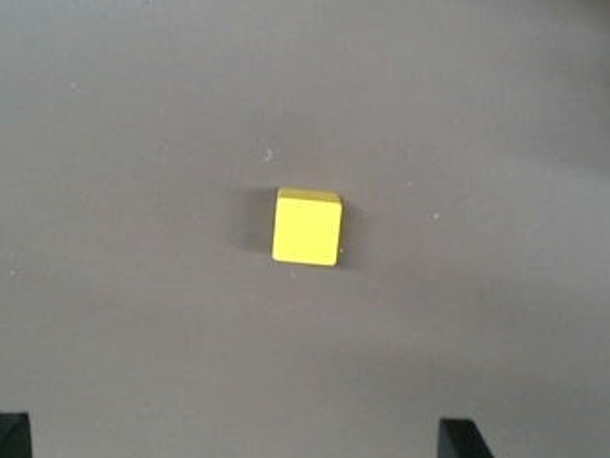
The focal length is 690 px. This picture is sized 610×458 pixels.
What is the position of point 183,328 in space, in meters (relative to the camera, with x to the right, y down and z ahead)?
(-0.106, 0.086, 0.606)

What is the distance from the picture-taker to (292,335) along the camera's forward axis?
1.992ft

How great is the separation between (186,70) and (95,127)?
0.297 ft

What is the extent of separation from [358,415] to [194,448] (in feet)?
0.493

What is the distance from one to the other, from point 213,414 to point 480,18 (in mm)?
406

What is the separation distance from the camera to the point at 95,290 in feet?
1.962

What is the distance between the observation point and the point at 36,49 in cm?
55.2

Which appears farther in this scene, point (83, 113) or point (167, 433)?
point (167, 433)

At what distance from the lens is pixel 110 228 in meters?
0.586

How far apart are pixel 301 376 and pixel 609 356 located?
267 mm

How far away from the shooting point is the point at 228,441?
0.629 metres

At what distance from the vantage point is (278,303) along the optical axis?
0.600 m

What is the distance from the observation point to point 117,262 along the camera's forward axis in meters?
0.592

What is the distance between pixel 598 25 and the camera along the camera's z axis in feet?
1.797

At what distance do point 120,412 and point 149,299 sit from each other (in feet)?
0.359

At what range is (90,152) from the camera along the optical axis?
0.571m

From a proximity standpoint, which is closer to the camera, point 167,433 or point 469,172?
point 469,172

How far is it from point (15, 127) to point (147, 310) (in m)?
0.190

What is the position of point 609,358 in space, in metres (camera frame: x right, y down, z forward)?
(0.262, 0.112, 0.611)

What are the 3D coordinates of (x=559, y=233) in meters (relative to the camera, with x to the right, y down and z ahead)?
(0.213, 0.003, 0.586)

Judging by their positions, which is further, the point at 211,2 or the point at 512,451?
the point at 512,451
